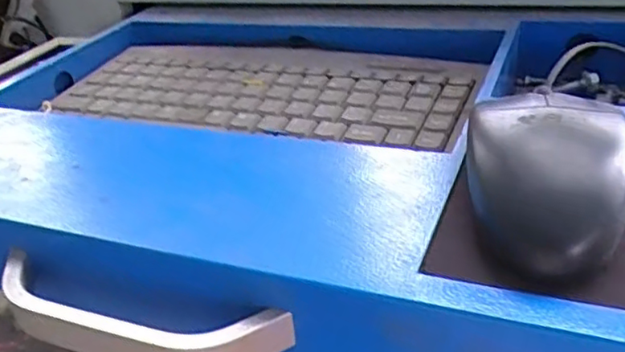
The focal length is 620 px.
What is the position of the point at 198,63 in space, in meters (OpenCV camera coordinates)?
(-0.084, -0.082, 0.457)

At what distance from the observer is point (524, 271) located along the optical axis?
0.682 ft

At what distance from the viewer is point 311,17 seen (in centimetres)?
48.9

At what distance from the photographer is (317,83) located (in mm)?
406

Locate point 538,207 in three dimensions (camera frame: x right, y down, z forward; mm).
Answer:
(77, 11, 211)

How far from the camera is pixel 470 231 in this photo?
230 millimetres

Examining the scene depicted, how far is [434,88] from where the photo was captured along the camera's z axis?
38.1 cm

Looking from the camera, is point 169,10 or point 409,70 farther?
point 169,10

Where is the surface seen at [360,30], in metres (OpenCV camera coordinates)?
(0.036, -0.108, 0.462)

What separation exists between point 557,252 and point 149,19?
1.348ft

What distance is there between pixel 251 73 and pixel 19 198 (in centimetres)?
19.3

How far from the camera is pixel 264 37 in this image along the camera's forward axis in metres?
0.481

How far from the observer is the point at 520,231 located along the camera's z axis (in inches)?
8.30

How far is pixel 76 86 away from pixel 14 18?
138.4 cm

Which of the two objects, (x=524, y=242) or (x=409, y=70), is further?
(x=409, y=70)

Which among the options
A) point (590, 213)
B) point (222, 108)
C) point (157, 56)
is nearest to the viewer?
point (590, 213)

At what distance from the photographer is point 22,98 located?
42.5 centimetres

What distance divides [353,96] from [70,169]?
17.3cm

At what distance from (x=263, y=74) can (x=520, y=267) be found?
264 mm

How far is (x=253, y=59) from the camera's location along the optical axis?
1.485ft

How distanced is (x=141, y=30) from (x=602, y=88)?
1.148 ft

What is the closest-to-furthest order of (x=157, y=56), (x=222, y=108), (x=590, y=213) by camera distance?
(x=590, y=213) < (x=222, y=108) < (x=157, y=56)

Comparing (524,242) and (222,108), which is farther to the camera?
(222,108)
